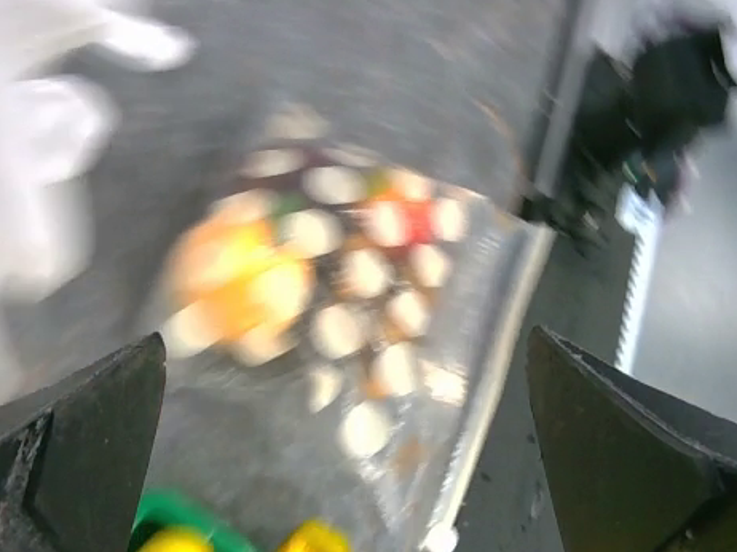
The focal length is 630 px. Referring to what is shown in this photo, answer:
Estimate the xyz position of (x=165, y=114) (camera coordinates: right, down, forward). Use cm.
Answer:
(-15.1, -12.0, 45.8)

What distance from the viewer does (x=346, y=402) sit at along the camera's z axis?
1.521 feet

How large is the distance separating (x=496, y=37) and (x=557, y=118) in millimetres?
95

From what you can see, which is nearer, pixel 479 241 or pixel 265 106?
pixel 265 106

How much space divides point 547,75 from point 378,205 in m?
0.306

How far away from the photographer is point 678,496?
8.1 centimetres

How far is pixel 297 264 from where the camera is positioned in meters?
0.346

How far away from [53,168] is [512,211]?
366 mm

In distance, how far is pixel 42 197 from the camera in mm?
416

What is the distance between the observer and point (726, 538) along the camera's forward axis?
71 mm

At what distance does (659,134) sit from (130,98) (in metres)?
0.404

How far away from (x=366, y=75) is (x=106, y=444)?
0.461 meters

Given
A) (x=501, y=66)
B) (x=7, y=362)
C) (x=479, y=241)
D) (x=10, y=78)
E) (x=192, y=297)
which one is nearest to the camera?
(x=192, y=297)

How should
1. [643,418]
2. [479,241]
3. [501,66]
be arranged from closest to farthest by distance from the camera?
[643,418], [479,241], [501,66]

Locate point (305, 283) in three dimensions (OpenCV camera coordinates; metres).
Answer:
(-0.035, 0.004, 0.348)

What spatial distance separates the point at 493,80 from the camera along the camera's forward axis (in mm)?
571

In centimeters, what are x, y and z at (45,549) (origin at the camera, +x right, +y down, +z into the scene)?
(-4.7, 4.0, 9.0)

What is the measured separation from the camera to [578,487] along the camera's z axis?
11.6cm

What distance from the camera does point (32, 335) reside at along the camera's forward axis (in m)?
0.399

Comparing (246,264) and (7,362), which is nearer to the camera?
(246,264)

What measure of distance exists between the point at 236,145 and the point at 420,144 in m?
0.155

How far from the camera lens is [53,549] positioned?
0.092 meters

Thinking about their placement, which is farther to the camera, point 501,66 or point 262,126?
point 501,66
